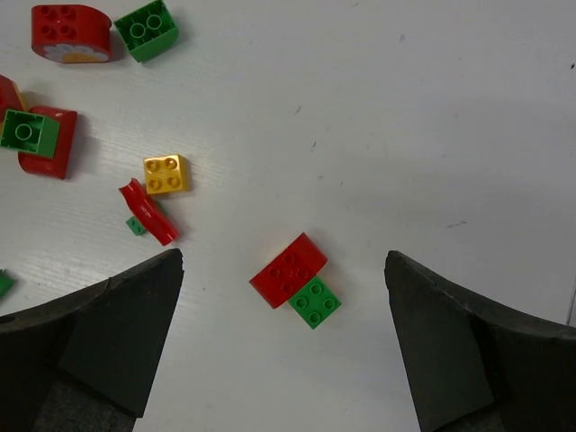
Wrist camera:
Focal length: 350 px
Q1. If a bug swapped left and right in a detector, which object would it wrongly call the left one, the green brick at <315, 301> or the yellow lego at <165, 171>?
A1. The green brick.

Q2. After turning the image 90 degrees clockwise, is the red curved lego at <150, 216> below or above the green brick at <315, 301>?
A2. Above.

